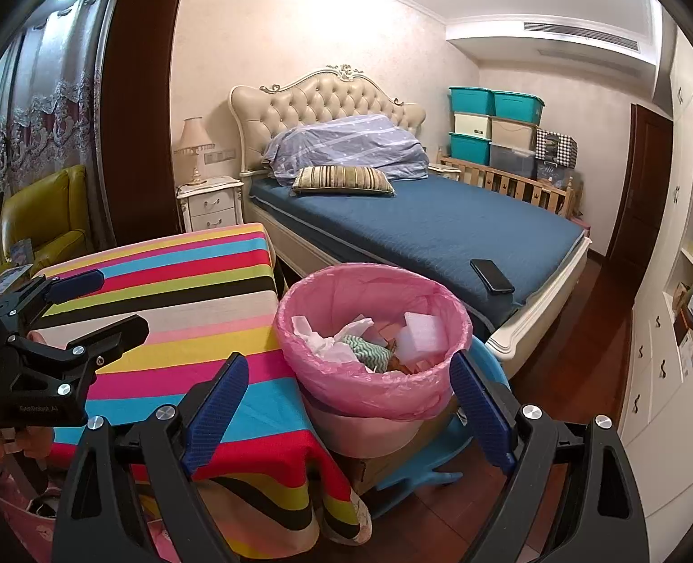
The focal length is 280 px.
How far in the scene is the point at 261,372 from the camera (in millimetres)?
270

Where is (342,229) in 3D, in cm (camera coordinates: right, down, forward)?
(-1.6, -20.7, 109.5)

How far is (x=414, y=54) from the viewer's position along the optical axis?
232.9 cm

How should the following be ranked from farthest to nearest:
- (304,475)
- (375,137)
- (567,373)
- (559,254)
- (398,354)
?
(375,137), (567,373), (559,254), (398,354), (304,475)

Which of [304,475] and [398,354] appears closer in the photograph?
[304,475]

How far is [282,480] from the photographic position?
0.656 ft

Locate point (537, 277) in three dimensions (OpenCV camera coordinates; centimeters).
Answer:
(63.3, -1.3, 76.3)

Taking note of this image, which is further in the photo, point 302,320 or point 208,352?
point 302,320

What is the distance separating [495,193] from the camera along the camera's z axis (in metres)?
1.886

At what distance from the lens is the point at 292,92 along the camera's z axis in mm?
1824

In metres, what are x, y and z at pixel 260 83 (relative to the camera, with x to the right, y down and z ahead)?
(-0.689, -1.572, 1.722)

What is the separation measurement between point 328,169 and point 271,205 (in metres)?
0.447

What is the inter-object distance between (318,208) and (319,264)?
261mm

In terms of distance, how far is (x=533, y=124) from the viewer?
82.77 inches

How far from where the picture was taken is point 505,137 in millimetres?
2429

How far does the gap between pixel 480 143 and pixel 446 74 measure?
1.084 meters

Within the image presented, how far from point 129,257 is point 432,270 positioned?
0.798 metres

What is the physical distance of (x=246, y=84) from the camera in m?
1.663

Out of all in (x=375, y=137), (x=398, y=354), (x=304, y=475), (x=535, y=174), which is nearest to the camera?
(x=304, y=475)

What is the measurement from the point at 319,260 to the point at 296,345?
1035 millimetres

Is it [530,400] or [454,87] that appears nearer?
[530,400]

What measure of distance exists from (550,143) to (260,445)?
10.503 feet

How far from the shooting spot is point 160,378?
242mm
